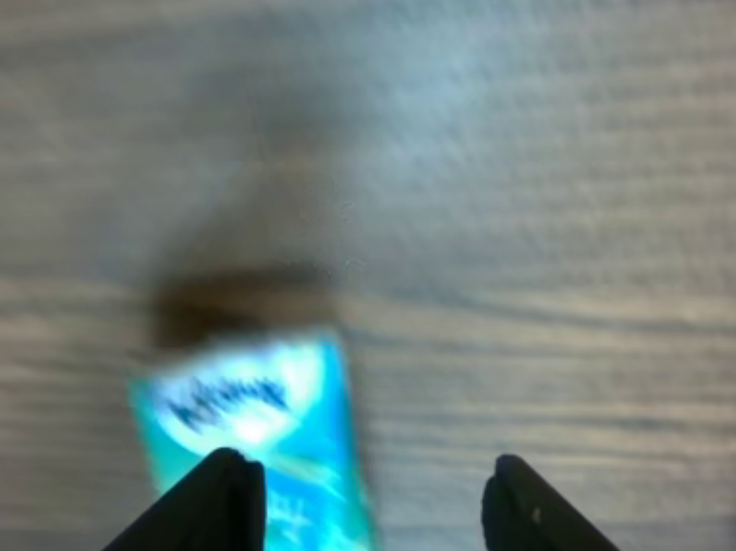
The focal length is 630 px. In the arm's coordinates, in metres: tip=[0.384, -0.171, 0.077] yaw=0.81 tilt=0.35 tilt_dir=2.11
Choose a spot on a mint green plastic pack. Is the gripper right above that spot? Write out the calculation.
Mint green plastic pack: pixel (254, 398)
Spot straight below the gripper: (339, 358)
Gap right in the image ~ -0.021 m
Gap up in the image ~ -0.009 m
Image right, in the arm's axes = (cos(yaw), sin(yaw)) = (cos(0.81), sin(0.81)) = (0.689, 0.724)
Image up, in the arm's axes = (-sin(yaw), cos(yaw)) = (-0.724, 0.689)
Move = gap right * image right + gap up * image up = -0.021 * (0.689, 0.724) + (-0.009) * (-0.724, 0.689) = (-0.008, -0.021) m
Goal = tip + move = (0.384, -0.171) + (-0.008, -0.021) = (0.376, -0.192) m
Distance to move = sqrt((-0.008)**2 + (-0.021)**2) = 0.022 m
Lined up (within 0.02 m)? 0.022 >= 0.02, so no
